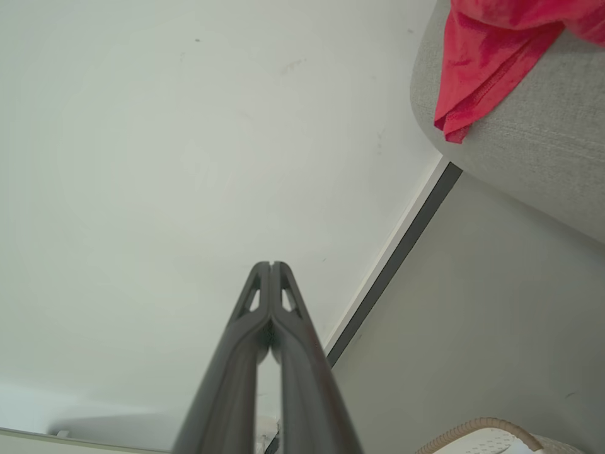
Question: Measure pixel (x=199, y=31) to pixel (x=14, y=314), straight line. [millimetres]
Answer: 784 millimetres

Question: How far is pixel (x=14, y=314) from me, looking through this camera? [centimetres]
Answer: 67.6 centimetres

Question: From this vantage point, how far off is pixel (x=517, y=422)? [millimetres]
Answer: 456 millimetres

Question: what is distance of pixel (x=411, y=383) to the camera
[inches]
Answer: 26.0 inches

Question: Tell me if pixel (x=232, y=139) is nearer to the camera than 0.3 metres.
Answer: No

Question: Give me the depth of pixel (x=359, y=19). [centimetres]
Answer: 55.4 centimetres

